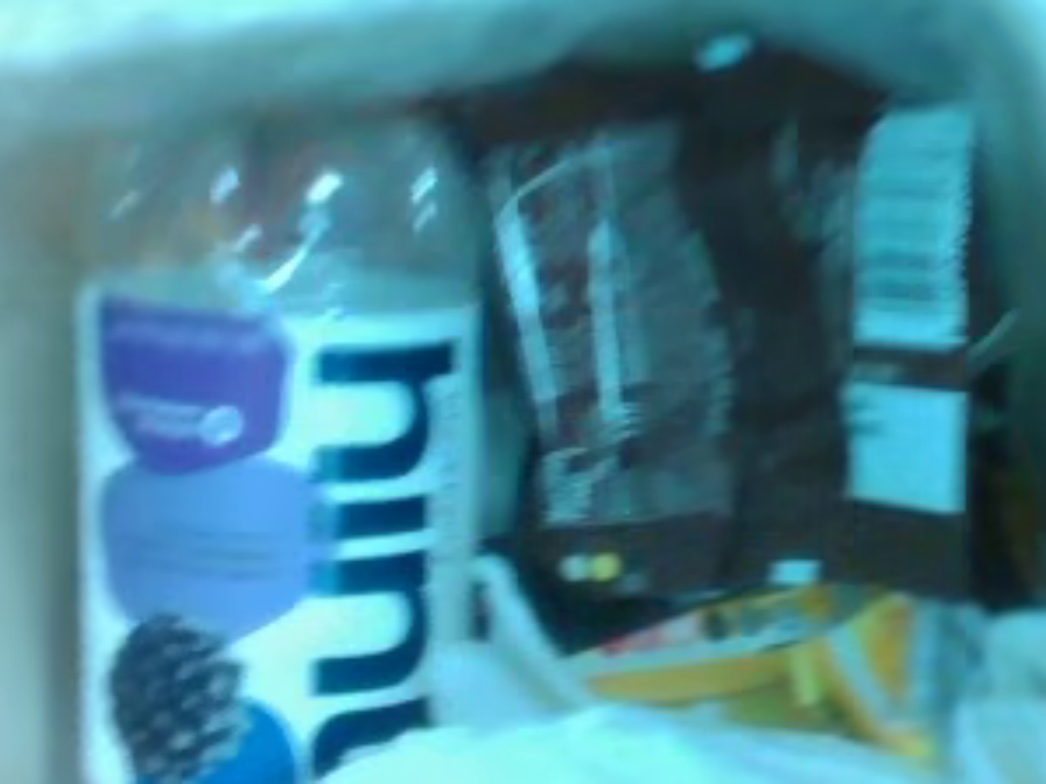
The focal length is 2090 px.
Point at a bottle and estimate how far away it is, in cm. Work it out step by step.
Location: (278, 295)
Opposite edges: (82, 472), (481, 472)
Span in pixels = 481 - 82 = 399 px
Physical span ~ 7.1 cm
Distance = focal length * physical span / span in pixels = 2090 * 7.1 / 399 = 37.2 cm
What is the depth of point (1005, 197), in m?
0.349
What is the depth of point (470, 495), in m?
0.387
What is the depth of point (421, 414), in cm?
37.7
